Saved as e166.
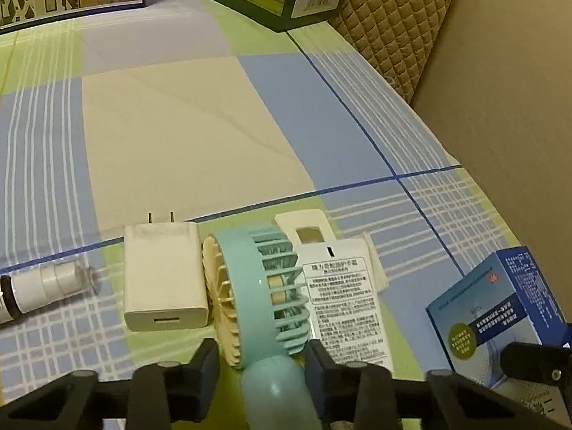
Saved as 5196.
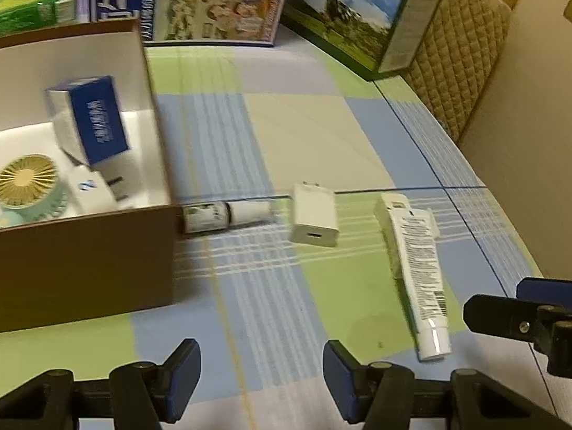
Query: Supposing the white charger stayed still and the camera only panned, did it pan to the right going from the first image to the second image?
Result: no
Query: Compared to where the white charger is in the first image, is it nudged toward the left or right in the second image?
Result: right
